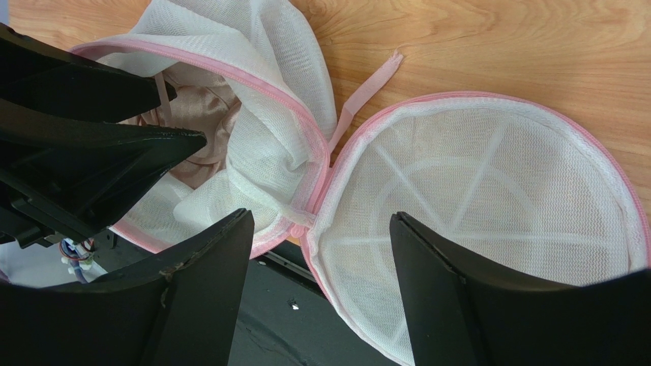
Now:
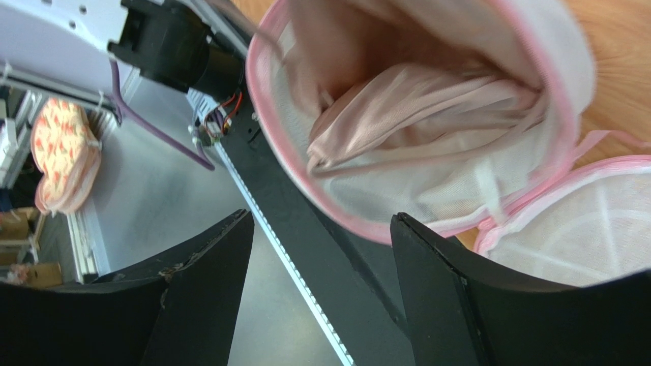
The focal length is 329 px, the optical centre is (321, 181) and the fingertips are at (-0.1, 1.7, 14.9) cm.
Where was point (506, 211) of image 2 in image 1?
[308, 209]
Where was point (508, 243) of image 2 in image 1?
[330, 240]
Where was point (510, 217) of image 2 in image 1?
[316, 214]
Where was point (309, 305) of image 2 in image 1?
out of view
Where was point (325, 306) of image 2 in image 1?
out of view
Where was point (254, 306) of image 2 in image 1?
out of view
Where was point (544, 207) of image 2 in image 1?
[340, 190]
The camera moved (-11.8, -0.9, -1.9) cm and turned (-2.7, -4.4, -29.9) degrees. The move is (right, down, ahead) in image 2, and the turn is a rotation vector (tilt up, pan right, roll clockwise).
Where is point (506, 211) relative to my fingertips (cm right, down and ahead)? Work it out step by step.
Match in image 1: (308, 209)
Lens distortion: small
Corrected for the turn = (308, 209) rotated by (2.7, 4.4, 29.9) degrees = (324, 190)
Shift in x = 324 - 506 = -182 px
Pixels from centre = 324 - 321 = 3 px
Depth = (focal length * move right - pixels from centre * move ahead) / shift = (329 * (-11.8) - 3 * (-1.9)) / (-182) = (-3882.2 - (-5.7)) / (-182) = -3876.5 / (-182) = 21.3 cm
Right of the camera = (x - centre x) * depth / focal length = (506 - 321) * 21.3 / 329 = 12.0 cm
Down from the camera = (y - centre y) * depth / focal length = (211 - 181) * 21.3 / 329 = 1.9 cm
Offset = (right, down, depth) - fingertips = (12.0, 1.9, 21.3) - (-0.1, 1.7, 14.9) = (12.1, 0.2, 6.4) cm
Between the fingers? no
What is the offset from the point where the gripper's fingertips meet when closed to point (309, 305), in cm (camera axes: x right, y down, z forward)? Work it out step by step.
Match in image 1: out of view, so can't triangulate
Depth: about 33.2 cm
Right of the camera = (x - centre x) * depth / focal length = (309 - 321) * 33.2 / 329 = -1.2 cm
Down from the camera = (y - centre y) * depth / focal length = (305 - 181) * 33.2 / 329 = 12.5 cm
Offset = (right, down, depth) - fingertips = (-1.2, 12.5, 33.2) - (-0.1, 1.7, 14.9) = (-1.1, 10.8, 18.3) cm
Between the fingers? no
